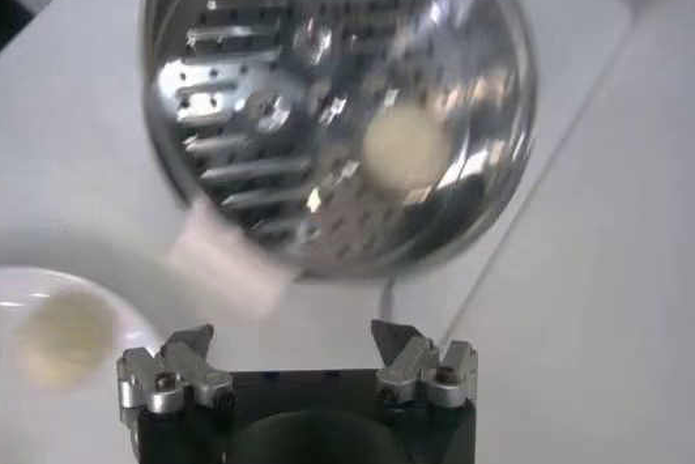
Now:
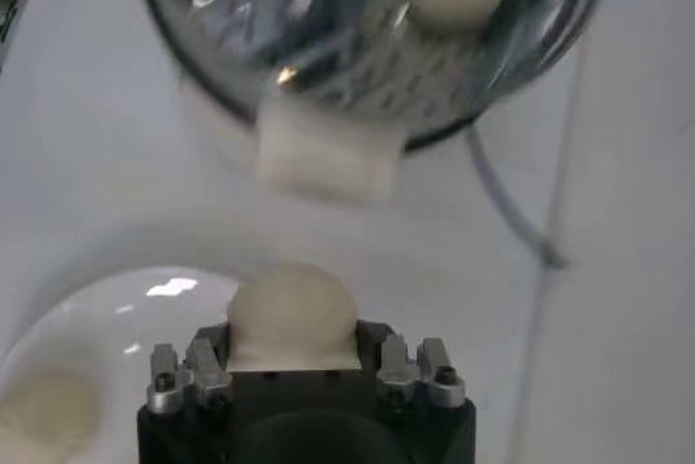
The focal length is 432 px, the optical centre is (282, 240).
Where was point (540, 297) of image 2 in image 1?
hidden
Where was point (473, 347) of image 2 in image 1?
hidden
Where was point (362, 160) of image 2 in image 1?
[256, 282]
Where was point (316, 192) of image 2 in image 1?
[211, 292]
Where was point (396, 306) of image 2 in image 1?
hidden
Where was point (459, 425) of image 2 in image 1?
on the gripper
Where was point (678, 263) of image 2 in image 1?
[520, 432]
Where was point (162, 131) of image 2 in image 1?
[133, 158]
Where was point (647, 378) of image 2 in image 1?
out of view
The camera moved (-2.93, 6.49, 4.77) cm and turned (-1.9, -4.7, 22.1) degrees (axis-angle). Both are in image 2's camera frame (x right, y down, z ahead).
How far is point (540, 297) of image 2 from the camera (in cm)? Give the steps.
In image 1: hidden, so can't triangulate
Depth by eye ≈ 46.8 cm
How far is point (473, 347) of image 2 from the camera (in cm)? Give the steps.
In image 1: hidden, so can't triangulate
Depth by eye ≈ 45.2 cm
